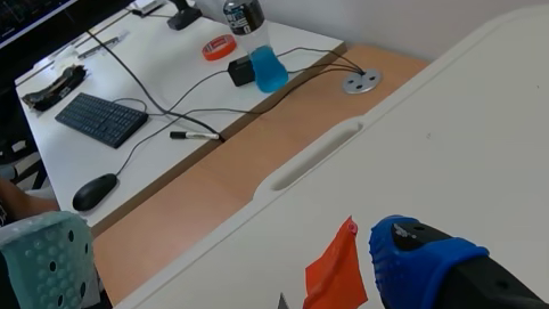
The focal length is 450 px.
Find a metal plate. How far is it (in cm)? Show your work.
Position in the image: (355, 83)
Opposite edges: (343, 86), (382, 76)
Apparent size = sqrt((382 - 343)**2 + (86 - 76)**2) = 40 px
True size ~ 7.2 cm
Depth = focal length * true size / apparent size = 450 * 7.2 / 40 = 81.0 cm
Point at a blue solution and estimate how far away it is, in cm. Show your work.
Position in the image: (270, 72)
Opposite edges: (257, 49), (277, 89)
Apparent size = sqrt((277 - 257)**2 + (89 - 49)**2) = 45 px
True size ~ 8.6 cm
Depth = focal length * true size / apparent size = 450 * 8.6 / 45 = 86.0 cm
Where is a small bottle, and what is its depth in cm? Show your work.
Position in the image: (242, 9)
Opposite edges: (238, 41), (265, 29)
Apparent size = sqrt((265 - 238)**2 + (41 - 29)**2) = 30 px
True size ~ 5.6 cm
Depth = focal length * true size / apparent size = 450 * 5.6 / 30 = 84.0 cm
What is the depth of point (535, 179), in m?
0.298
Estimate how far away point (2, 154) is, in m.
2.145
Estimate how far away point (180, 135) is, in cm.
92.0
